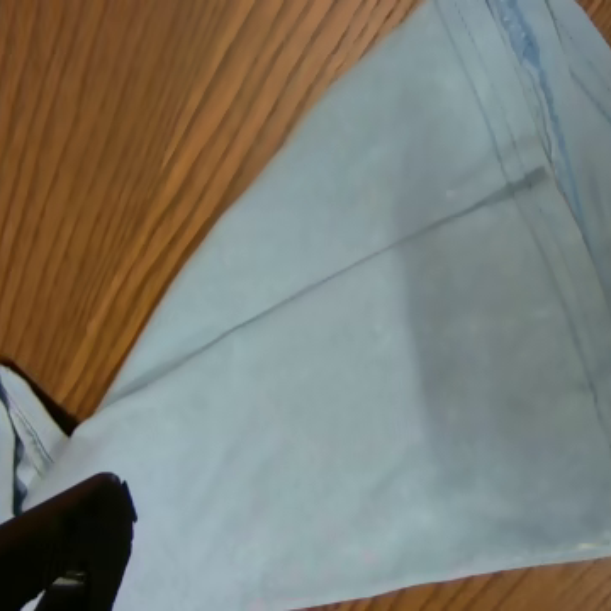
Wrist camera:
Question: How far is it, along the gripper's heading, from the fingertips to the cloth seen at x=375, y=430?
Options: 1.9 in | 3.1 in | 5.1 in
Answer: 5.1 in

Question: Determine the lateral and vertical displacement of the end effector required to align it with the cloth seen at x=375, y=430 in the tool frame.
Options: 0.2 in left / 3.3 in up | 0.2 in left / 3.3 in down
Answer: 0.2 in left / 3.3 in down

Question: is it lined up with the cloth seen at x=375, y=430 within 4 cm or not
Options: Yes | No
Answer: No

